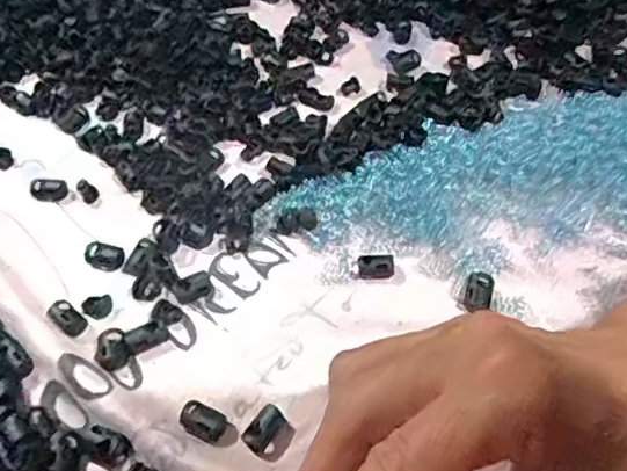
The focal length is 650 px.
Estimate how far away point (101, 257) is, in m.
0.360
